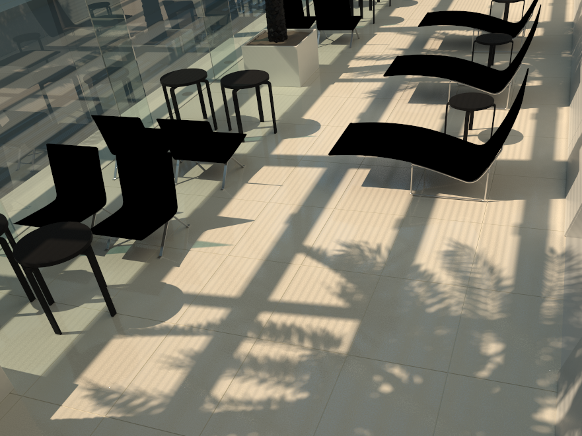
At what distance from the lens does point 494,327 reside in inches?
187

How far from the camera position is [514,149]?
755 cm

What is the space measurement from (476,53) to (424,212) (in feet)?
18.2

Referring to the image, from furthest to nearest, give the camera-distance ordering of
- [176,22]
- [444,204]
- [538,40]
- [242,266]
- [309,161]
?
1. [538,40]
2. [176,22]
3. [309,161]
4. [444,204]
5. [242,266]

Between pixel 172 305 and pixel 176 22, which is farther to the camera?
pixel 176 22

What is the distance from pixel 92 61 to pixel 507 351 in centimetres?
636

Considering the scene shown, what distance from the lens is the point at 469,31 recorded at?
12.1 m

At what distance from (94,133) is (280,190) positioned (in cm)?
276

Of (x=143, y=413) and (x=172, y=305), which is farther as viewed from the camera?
(x=172, y=305)

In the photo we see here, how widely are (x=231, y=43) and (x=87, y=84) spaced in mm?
3349

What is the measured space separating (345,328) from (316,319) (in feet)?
0.96

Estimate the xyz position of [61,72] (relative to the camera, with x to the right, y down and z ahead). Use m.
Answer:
(-2.78, -1.72, 7.53)

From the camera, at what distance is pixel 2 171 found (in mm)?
6724

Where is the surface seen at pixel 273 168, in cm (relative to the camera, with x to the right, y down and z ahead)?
(-23, -62, 778)

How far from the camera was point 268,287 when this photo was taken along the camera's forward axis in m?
5.56

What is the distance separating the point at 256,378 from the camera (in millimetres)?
4514

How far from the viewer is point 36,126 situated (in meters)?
7.17

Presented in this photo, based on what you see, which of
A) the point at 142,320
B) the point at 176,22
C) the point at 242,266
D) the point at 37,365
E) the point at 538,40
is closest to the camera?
the point at 37,365

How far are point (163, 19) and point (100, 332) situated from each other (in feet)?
19.1

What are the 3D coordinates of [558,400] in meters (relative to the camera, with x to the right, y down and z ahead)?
(1.94, 1.30, 3.97)

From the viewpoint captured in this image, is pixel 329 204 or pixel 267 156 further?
pixel 267 156

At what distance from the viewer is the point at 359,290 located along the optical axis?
538 centimetres

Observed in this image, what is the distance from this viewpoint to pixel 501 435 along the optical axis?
12.4 feet
